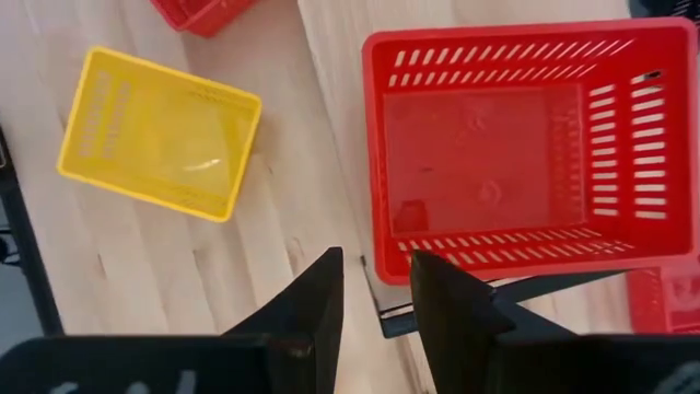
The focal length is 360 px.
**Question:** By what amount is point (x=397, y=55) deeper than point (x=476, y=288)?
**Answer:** 9.5 centimetres

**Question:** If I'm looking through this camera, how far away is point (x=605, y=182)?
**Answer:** 20.6 centimetres

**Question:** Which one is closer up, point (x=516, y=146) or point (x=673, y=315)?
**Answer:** point (x=516, y=146)

